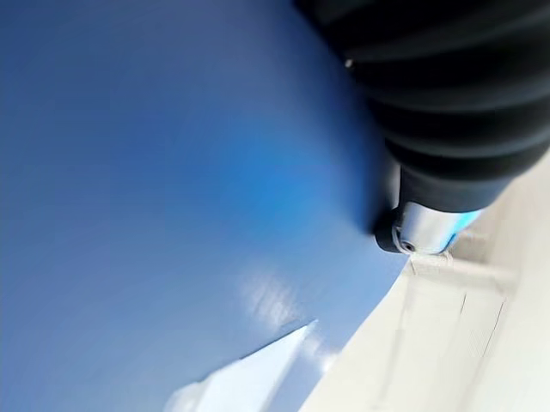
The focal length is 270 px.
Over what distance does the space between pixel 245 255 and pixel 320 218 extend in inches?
1.12

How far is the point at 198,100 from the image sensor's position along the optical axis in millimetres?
46

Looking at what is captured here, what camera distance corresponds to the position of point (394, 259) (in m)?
0.148

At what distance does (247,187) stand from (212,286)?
0.029 metres

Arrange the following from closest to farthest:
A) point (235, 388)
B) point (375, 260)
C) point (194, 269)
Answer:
point (194, 269)
point (235, 388)
point (375, 260)

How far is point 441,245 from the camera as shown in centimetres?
11.1

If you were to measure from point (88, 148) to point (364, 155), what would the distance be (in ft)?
0.241

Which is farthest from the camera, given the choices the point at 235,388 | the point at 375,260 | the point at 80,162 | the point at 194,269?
the point at 375,260

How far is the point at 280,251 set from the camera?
0.282ft

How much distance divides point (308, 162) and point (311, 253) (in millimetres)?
35

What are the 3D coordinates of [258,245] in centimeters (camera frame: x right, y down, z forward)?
(-0.7, 0.7, 7.8)

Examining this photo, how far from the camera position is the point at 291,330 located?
11.3cm

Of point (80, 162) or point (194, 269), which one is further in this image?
point (194, 269)

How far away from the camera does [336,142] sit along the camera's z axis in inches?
2.93

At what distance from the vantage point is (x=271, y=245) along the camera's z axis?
0.268 ft

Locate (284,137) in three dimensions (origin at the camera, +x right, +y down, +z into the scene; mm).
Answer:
(0, -19, 63)

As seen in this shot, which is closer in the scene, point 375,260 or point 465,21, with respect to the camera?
point 465,21

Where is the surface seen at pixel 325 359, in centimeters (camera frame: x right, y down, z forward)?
(2.6, 8.3, 15.9)

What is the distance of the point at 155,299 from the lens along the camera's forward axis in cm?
6.1

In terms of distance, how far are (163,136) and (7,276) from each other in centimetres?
3.1

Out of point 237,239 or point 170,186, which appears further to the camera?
point 237,239

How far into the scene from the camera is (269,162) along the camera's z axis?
0.064m

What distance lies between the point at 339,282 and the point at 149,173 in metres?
0.100
